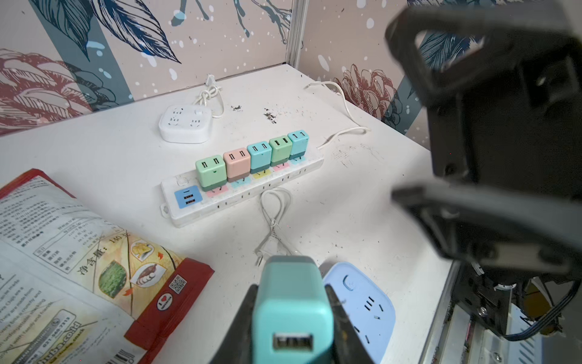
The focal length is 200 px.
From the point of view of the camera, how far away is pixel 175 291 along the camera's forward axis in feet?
0.808

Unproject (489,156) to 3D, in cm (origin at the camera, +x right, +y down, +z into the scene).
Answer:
(11.7, -1.1, 12.0)

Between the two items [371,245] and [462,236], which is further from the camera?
[371,245]

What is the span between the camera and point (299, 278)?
0.255 ft

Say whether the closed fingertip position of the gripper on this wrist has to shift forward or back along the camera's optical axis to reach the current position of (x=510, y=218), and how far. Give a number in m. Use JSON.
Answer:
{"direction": "back", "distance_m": 0.025}

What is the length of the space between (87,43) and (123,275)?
468mm

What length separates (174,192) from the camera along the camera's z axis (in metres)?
0.323

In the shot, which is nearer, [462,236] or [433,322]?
[462,236]

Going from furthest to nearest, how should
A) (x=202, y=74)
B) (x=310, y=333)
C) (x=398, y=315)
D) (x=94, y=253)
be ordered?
1. (x=202, y=74)
2. (x=398, y=315)
3. (x=94, y=253)
4. (x=310, y=333)

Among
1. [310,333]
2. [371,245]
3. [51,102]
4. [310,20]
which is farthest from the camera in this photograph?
[310,20]

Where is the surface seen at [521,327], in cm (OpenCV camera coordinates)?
(34.9, 21.1, 30.8)

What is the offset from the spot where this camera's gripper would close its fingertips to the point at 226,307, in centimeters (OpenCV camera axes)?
(-8.1, 10.6, 17.1)

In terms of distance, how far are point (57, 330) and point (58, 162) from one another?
285 mm

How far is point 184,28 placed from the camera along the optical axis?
52.8 cm

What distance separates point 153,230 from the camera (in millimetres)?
311

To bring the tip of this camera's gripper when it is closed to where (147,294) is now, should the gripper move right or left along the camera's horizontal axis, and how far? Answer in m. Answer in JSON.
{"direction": "left", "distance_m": 0.164}

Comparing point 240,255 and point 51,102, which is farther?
point 51,102

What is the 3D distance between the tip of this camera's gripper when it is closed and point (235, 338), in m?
0.034

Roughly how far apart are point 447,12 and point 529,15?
3.7 centimetres

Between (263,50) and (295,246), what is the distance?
672 millimetres

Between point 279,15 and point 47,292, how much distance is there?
2.698ft

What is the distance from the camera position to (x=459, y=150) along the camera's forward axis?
0.415ft

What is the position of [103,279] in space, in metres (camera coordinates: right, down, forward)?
(-0.207, 0.106, 0.227)

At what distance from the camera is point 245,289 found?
0.922ft

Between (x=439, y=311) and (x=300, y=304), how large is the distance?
0.361 meters

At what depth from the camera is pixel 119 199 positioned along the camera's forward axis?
1.097ft

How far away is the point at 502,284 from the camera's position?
32.7 centimetres
